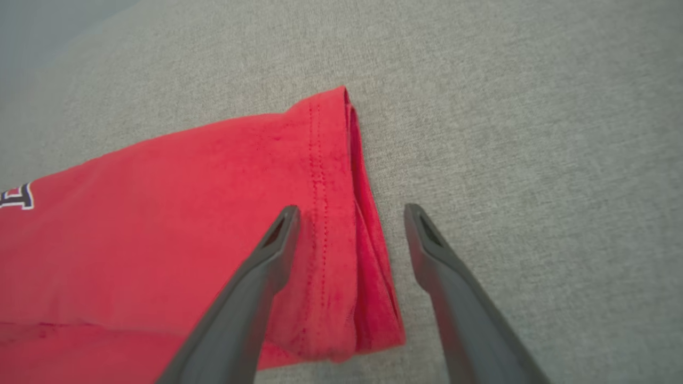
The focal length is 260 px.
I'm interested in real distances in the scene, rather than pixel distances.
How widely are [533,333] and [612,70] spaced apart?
127 mm

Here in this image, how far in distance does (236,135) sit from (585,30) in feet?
0.63

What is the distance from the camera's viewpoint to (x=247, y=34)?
0.605 feet

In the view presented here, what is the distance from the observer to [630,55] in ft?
0.39

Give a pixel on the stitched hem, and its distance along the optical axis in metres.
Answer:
(319, 176), 0.122 metres

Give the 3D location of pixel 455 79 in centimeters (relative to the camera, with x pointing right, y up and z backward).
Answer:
(5.9, 5.7, -13.3)

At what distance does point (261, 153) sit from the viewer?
0.14m

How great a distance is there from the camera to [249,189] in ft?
0.44

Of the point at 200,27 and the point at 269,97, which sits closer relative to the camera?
the point at 269,97

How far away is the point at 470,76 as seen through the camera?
5.18 inches

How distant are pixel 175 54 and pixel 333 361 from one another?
0.772ft

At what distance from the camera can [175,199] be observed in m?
0.14

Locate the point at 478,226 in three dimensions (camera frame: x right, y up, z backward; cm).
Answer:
(5.8, -1.5, -10.9)

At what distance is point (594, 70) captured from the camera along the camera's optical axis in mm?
120

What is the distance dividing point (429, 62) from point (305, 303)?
135mm

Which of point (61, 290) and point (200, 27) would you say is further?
point (200, 27)

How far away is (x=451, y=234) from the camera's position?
0.357ft

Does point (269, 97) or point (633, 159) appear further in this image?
point (269, 97)
